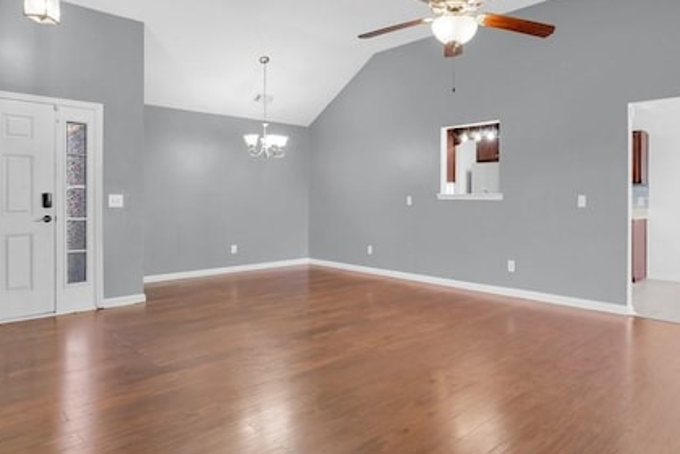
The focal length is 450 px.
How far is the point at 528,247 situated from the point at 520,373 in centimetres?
252

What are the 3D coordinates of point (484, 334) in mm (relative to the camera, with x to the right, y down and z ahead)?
(1340, 978, 4071)

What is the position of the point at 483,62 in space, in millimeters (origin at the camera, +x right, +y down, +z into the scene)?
(1888, -2156, 5619)

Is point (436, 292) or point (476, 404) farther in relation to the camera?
point (436, 292)

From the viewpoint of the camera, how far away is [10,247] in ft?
16.4

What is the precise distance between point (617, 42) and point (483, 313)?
3234 millimetres

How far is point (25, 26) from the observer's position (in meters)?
4.90

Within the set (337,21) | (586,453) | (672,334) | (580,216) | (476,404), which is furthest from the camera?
(337,21)

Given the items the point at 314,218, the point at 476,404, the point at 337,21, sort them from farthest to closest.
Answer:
the point at 314,218 > the point at 337,21 > the point at 476,404

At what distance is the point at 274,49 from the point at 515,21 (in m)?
4.54

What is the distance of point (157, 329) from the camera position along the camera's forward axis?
15.2ft

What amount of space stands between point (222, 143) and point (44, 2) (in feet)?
13.9

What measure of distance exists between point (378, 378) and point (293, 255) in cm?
560

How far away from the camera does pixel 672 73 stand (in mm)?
3987

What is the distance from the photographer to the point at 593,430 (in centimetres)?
234

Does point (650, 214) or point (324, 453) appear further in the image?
point (650, 214)

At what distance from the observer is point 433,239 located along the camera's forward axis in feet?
21.1

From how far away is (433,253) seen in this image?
6463mm

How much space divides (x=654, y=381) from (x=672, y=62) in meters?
3.11

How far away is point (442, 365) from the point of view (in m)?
3.37

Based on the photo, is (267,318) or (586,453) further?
(267,318)

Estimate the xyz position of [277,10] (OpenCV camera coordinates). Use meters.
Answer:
(-0.72, -2.62, 5.48)

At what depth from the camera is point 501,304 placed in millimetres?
5167
